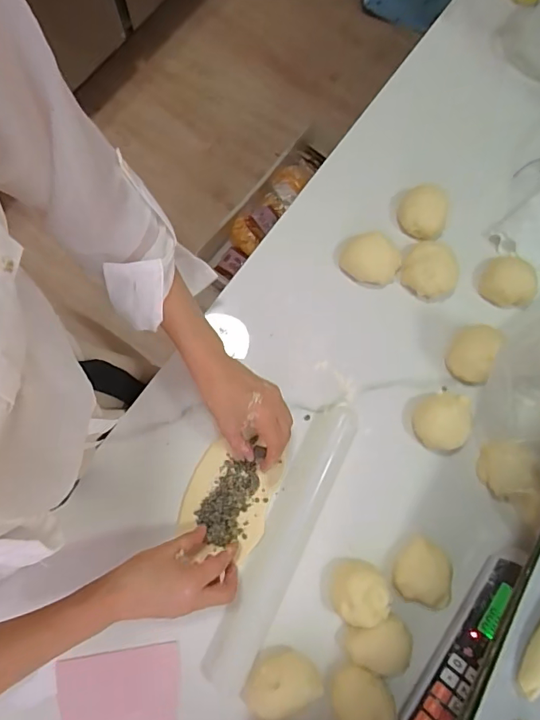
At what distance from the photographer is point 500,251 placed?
60.0 cm

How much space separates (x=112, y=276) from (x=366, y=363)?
12.78 inches

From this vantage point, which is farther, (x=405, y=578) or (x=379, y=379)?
(x=379, y=379)

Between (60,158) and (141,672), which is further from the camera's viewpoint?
(141,672)

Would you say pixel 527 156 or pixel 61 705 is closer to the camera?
pixel 61 705

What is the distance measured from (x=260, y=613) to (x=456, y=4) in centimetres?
89.3

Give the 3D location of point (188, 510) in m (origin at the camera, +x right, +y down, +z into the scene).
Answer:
(-0.093, 0.172, 0.523)

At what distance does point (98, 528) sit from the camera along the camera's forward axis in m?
0.514

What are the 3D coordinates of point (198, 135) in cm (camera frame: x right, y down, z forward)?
(-24.3, -76.6, 155.6)

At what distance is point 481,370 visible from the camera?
0.542 metres

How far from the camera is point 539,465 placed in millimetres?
499

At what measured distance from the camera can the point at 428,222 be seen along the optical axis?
1.928 ft

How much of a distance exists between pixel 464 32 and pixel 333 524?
2.390 feet

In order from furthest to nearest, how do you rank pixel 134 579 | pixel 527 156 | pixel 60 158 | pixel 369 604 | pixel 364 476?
pixel 527 156 > pixel 364 476 > pixel 369 604 > pixel 134 579 > pixel 60 158

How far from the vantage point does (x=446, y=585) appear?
1.617 feet

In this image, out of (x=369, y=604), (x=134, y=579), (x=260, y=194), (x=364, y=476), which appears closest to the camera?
(x=134, y=579)

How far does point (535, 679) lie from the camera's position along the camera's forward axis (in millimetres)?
398

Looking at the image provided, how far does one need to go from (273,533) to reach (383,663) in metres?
0.170

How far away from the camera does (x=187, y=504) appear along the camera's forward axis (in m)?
0.524

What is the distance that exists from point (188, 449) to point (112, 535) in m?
0.124

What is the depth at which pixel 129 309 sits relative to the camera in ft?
1.356

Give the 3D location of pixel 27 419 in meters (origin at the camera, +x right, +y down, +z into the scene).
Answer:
(-0.171, 0.042, 0.323)

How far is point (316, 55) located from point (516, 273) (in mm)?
1415
